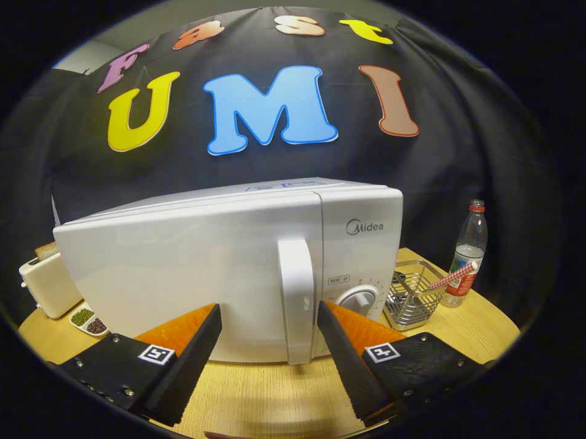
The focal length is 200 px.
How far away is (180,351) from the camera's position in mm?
64

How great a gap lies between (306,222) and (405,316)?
0.808 ft

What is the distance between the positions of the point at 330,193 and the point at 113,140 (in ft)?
2.30

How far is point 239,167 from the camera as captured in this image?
1.499 feet

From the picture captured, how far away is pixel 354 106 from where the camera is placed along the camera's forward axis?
1.390ft

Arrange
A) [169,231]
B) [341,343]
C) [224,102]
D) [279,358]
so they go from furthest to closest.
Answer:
[224,102], [279,358], [169,231], [341,343]

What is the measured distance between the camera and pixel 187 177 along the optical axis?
454 mm

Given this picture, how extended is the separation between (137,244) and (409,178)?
0.57m

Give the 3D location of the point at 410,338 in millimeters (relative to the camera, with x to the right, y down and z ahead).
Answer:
(63, 67, 70)

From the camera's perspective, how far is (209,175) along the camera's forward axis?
458mm

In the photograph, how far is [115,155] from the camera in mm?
405

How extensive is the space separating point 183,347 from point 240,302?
7.4 cm

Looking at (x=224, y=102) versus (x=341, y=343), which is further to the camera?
(x=224, y=102)

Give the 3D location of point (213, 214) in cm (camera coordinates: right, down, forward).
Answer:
(-5.1, -0.4, 12.1)

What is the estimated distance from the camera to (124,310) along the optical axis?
0.13m

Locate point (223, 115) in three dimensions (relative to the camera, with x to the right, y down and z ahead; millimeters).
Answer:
(-169, -309, 424)

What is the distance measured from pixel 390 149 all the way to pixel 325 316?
0.49 meters

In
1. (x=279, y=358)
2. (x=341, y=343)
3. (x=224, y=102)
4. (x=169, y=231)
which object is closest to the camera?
(x=341, y=343)

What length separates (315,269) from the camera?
0.14 meters

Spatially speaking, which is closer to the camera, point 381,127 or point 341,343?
point 341,343

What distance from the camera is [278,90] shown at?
41.3 centimetres

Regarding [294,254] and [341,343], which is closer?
[341,343]

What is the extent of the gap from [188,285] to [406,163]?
1.824 feet
